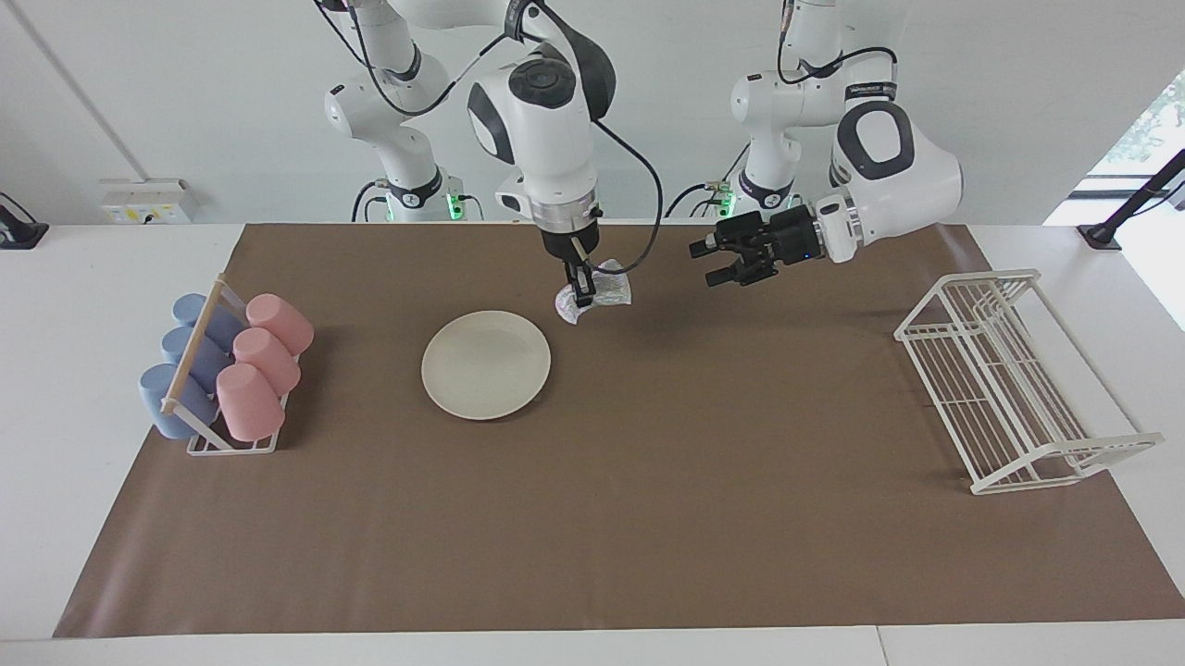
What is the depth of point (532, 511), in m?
0.88
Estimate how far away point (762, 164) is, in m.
1.25
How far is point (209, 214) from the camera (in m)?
1.97
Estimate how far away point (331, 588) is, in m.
0.81
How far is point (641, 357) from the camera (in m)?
1.05
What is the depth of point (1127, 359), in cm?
107.8
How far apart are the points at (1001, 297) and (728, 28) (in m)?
1.01
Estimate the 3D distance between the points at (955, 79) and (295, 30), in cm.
186.6
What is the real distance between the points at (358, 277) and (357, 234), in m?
0.12
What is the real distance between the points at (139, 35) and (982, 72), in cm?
233.0
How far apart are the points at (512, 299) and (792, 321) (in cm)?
54.7
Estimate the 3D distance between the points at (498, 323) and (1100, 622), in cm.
103.0
